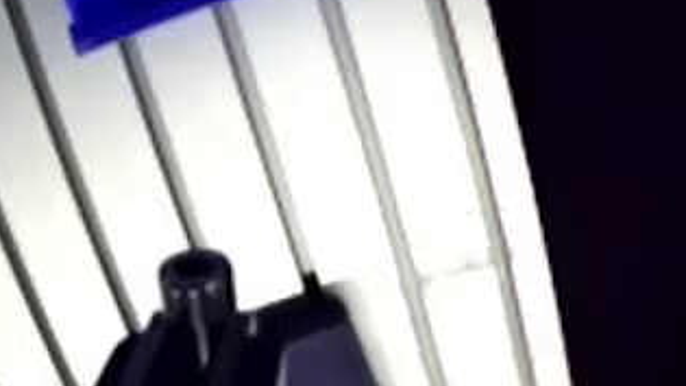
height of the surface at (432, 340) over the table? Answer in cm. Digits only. 0.0
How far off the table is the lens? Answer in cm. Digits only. 40.8
